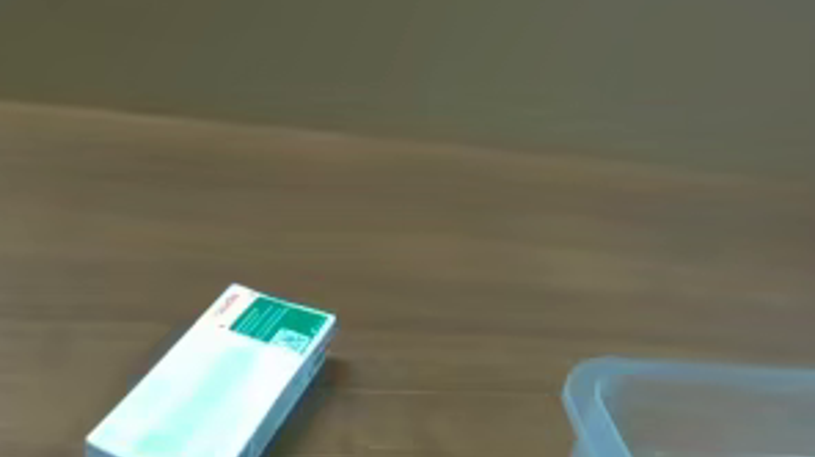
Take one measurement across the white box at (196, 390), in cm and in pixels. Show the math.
True size ≈ 5.1 cm
Endpoints: (158, 364), (269, 439)
Size in the image = √((269 − 158)² + (439 − 364)²) = 134 px
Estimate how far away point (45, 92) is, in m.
0.60
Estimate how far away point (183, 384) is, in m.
0.33
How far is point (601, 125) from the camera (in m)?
0.64
